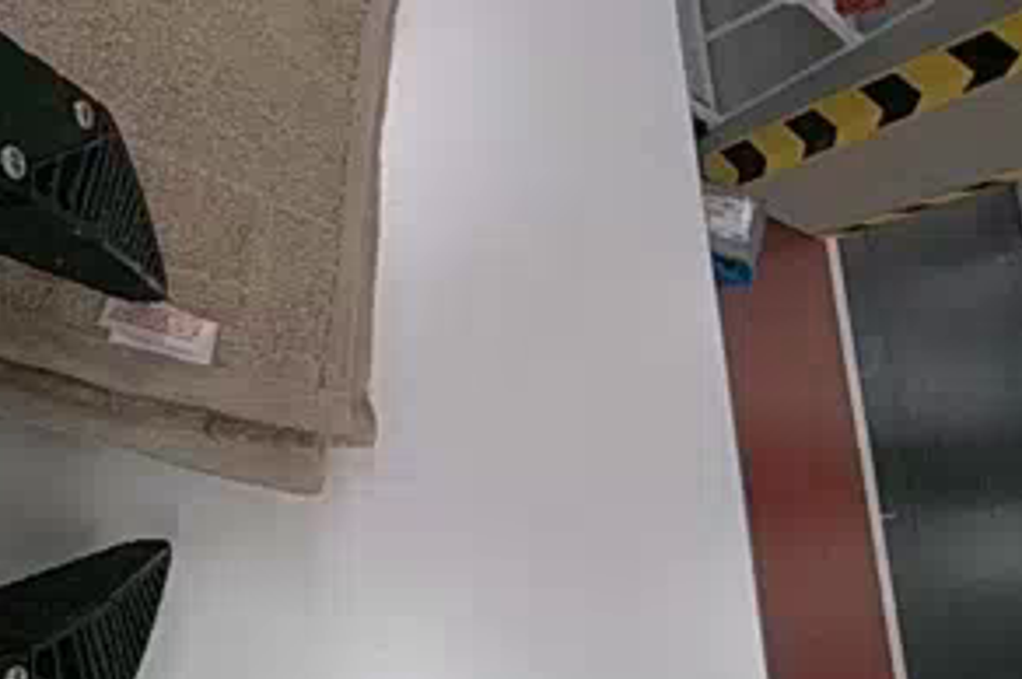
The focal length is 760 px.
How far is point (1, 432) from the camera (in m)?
0.20
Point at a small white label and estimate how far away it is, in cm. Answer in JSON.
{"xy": [159, 327], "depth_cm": 21.9}
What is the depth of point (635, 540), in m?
0.35
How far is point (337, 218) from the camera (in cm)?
25.2
